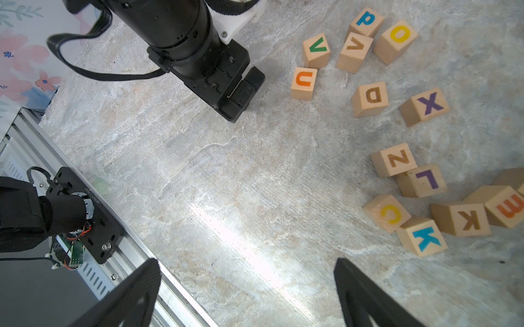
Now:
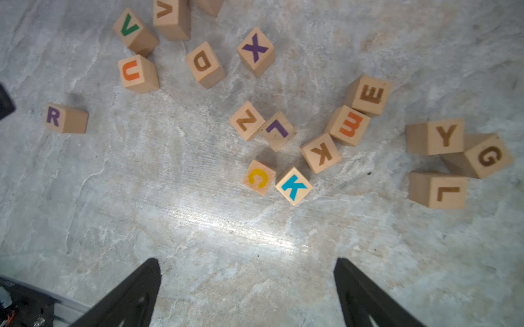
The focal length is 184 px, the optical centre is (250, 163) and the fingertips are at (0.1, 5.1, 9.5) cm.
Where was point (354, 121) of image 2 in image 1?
[517, 204]
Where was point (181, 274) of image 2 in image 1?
[256, 268]
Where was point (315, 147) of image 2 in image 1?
[464, 211]
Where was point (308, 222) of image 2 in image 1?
[413, 280]
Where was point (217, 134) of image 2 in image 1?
[348, 158]
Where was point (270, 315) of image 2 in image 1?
out of view
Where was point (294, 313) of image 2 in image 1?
out of view
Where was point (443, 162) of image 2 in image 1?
out of view
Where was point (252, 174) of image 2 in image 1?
[386, 208]
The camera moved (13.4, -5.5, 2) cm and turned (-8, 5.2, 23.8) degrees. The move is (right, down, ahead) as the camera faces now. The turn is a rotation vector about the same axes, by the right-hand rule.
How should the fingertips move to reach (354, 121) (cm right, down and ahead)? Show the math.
Same point in image 1: (517, 204)
Lens distortion: small
Without the rotation = (517, 204) rotated by (8, -5.2, -23.8) degrees = (465, 79)
Shift in x = 465 - 354 = 111 px
Pixels from centre = 465 - 250 = 215 px
Depth = (focal length * move right - pixels from centre * move ahead) / shift = (184 * 13.4 - 215 * 2) / 111 = (2465.6 - 430) / 111 = 2035.6 / 111 = 18.3 cm
Right of the camera ~ 10.4 cm
Down from the camera ~ -3.9 cm
From the fingertips = (right, down, depth) - fingertips = (10.4, -3.9, 18.3) - (0.1, 5.1, 9.5) = (10.3, -9.0, 8.8) cm
Would the fingertips close on that exact spot? no
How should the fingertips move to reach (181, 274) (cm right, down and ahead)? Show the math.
Same point in image 1: (256, 268)
Lens distortion: small
Without the rotation = (256, 268) rotated by (8, -5.2, -23.8) degrees = (274, 229)
Shift in x = 274 - 181 = 93 px
Pixels from centre = 274 - 250 = 24 px
Depth = (focal length * move right - pixels from centre * move ahead) / shift = (184 * 13.4 - 24 * 2) / 93 = (2465.6 - 48) / 93 = 2417.6 / 93 = 26.0 cm
Right of the camera ~ -9.8 cm
Down from the camera ~ 14.8 cm
From the fingertips = (right, down, depth) - fingertips = (-9.8, 14.8, 26.0) - (0.1, 5.1, 9.5) = (-9.9, 9.7, 16.5) cm
Would the fingertips close on that exact spot? no
